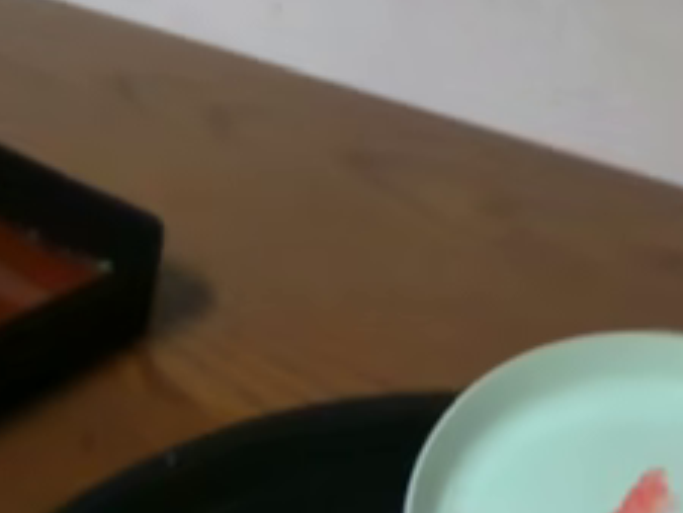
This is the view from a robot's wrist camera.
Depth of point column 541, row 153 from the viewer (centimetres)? about 64.2cm
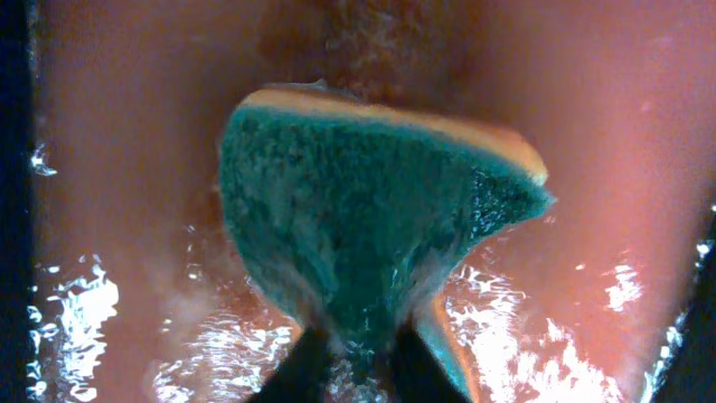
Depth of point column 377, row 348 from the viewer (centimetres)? about 7.7cm
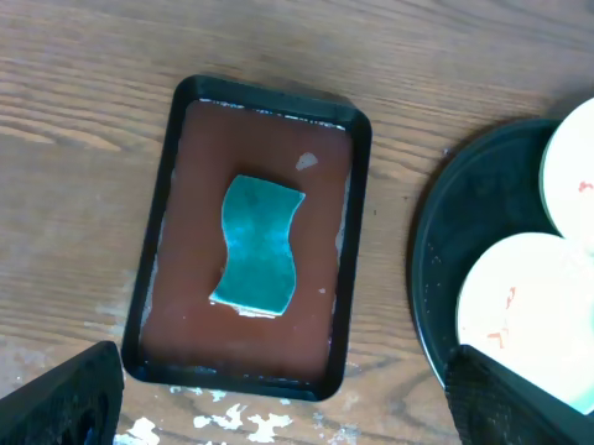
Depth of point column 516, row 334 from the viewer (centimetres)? about 41.5cm
